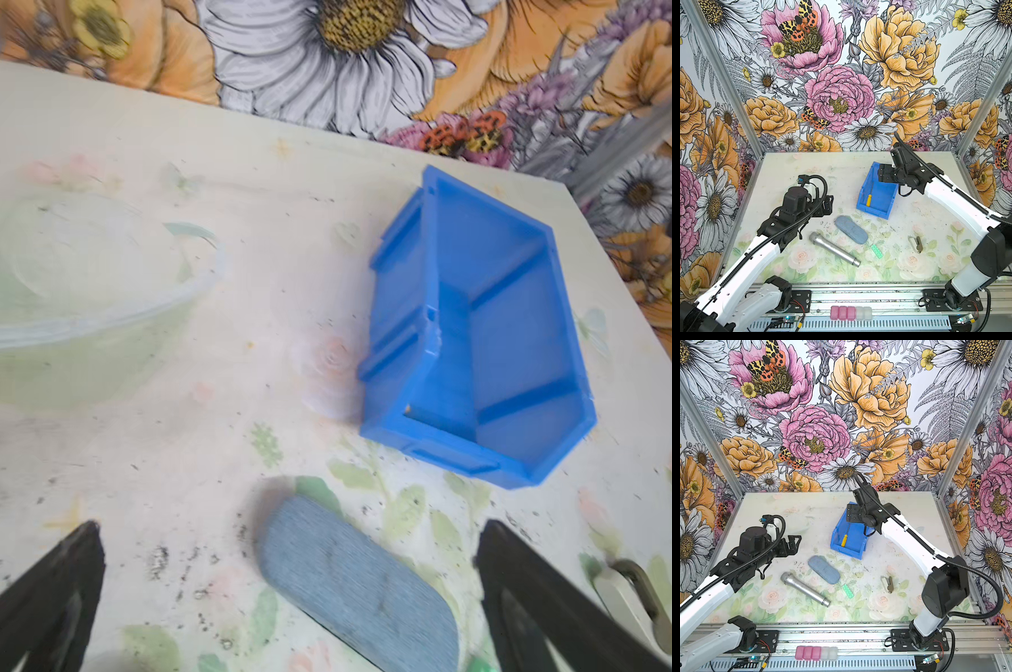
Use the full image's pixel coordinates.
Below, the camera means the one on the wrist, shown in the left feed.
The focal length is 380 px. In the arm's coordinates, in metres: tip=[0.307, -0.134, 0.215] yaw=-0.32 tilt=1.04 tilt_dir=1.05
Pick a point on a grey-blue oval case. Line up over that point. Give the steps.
Grey-blue oval case: at (352, 591)
Where the gripper would land: (196, 571)
Gap right in the image ~ 0.100 m
Gap up in the image ~ -0.012 m
Image right, in the arm's axes = (cos(yaw), sin(yaw)) = (cos(-0.32), sin(-0.32)) = (0.949, -0.315)
Image up, in the arm's axes = (-sin(yaw), cos(yaw)) = (0.315, 0.949)
Move = gap right * image right + gap up * image up = 0.100 * (0.949, -0.315) + (-0.012) * (0.315, 0.949) = (0.091, -0.043) m
Target = tip + move = (0.307, -0.134) + (0.091, -0.043) = (0.398, -0.177) m
Length of the move = sqrt(0.091**2 + (-0.043)**2) = 0.101 m
Lined up to begin with (within 0.02 m)? 0.101 >= 0.02, so no
